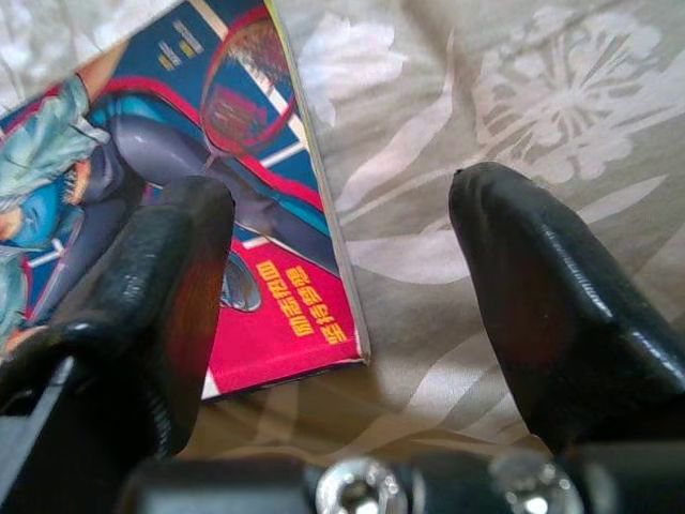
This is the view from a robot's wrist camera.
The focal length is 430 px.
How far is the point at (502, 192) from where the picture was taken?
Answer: The depth is 7.5 cm.
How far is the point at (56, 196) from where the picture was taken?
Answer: The depth is 17.7 cm.
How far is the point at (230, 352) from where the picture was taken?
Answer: The depth is 13.9 cm.
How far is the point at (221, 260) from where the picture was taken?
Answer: The depth is 9.0 cm.
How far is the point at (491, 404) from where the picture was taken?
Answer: The depth is 13.7 cm.
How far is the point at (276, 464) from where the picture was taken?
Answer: The depth is 4.5 cm.
